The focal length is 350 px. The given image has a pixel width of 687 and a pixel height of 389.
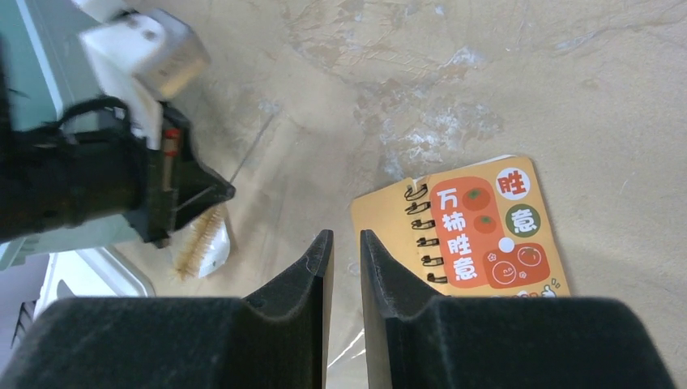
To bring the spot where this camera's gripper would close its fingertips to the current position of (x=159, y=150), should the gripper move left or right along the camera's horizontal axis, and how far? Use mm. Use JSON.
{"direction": "left", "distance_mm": 116}

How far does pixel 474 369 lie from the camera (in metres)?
0.031

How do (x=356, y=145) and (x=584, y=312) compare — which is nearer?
(x=584, y=312)

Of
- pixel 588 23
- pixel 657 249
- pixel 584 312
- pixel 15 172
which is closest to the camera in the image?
pixel 584 312

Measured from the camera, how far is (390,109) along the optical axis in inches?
11.65

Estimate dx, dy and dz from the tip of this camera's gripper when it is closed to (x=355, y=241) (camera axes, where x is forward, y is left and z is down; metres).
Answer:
(0.155, -0.006, 0.021)

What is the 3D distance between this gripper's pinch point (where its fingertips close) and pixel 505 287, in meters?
0.131

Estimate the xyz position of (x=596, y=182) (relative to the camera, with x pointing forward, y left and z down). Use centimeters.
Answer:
(21.9, -15.5, -1.1)

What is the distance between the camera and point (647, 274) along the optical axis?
20.4 cm

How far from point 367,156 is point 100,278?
1.439 feet

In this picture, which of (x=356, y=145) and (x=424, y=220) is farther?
(x=356, y=145)

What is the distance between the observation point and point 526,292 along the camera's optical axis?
0.723ft

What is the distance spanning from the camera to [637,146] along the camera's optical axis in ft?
0.690

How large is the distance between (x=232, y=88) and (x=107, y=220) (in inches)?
8.14

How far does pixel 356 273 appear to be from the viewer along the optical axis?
30.3cm

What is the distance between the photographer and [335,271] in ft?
1.026

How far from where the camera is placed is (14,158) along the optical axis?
7.09 inches

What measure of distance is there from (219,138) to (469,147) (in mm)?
279

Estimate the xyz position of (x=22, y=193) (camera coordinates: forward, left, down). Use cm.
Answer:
(18.1, 17.1, -0.4)

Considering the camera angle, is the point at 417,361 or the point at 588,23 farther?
the point at 588,23

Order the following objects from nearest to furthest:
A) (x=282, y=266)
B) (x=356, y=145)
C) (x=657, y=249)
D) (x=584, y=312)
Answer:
(x=584, y=312), (x=657, y=249), (x=356, y=145), (x=282, y=266)

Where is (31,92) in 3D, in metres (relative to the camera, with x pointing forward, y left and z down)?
(0.487, 0.447, -0.151)

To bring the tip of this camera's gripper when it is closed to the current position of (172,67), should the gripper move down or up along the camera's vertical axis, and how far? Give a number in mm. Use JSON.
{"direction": "up", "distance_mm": 88}

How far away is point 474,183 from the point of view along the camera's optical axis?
236 mm

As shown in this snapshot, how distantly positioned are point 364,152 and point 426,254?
108 mm

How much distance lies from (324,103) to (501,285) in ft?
0.713

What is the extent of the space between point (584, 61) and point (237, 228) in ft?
1.100
